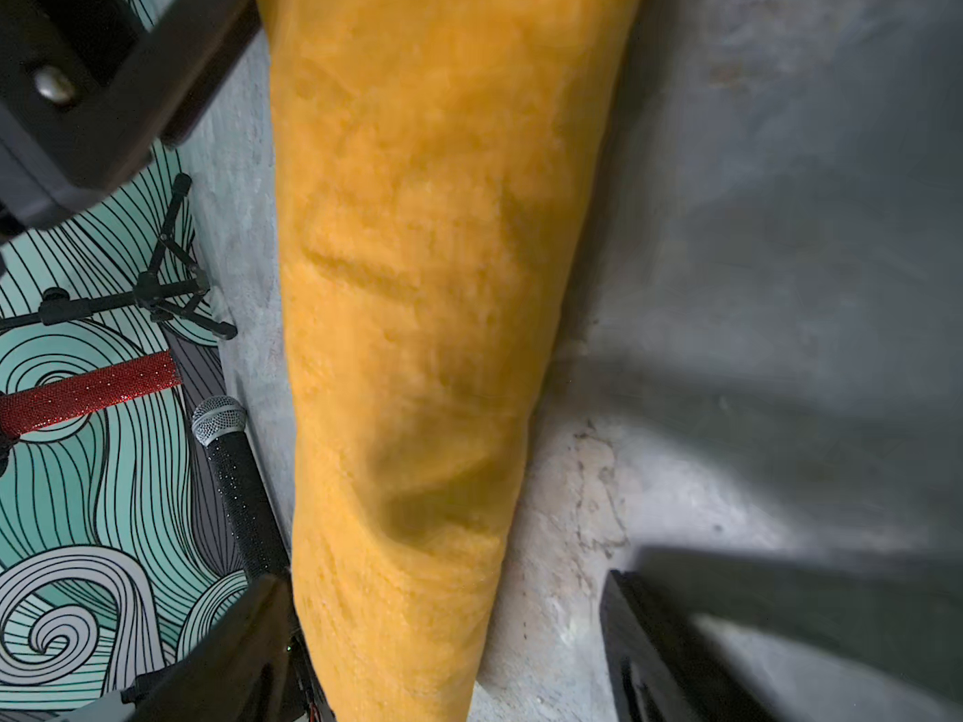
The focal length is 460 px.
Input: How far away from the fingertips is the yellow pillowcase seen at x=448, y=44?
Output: 0.095 metres from the fingertips.
